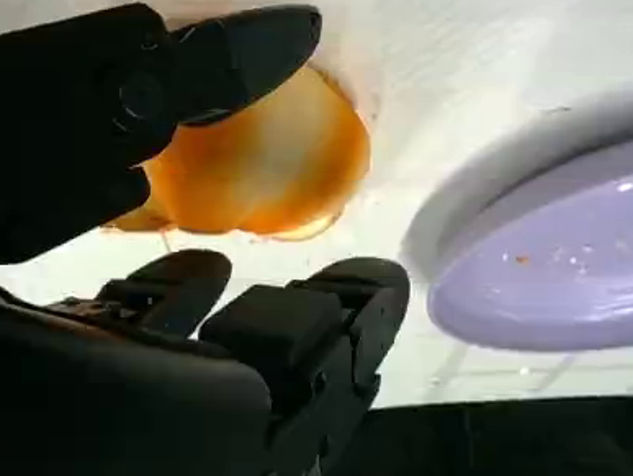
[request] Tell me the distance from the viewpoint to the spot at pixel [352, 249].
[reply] 30.3 cm
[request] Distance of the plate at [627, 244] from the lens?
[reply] 30.5 cm
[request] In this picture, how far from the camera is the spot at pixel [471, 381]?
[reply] 49.8 cm
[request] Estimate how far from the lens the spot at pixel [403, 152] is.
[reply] 23.8 cm
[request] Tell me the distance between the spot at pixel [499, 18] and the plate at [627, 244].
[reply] 16.4 cm
